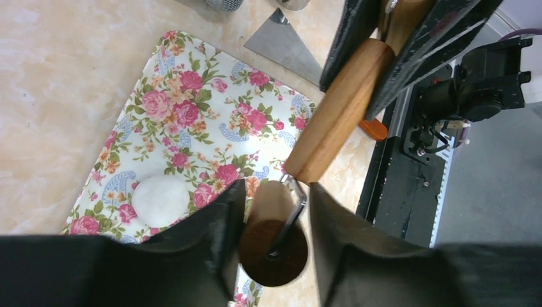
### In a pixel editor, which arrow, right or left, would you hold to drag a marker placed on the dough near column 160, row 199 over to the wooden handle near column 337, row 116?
right

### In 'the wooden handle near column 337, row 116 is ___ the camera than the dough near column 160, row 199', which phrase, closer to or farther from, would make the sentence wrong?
farther from

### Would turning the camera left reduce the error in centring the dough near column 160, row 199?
yes

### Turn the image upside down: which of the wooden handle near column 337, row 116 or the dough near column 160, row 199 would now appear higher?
the dough

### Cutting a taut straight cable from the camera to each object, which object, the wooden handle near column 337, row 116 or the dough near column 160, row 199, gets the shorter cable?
the wooden handle

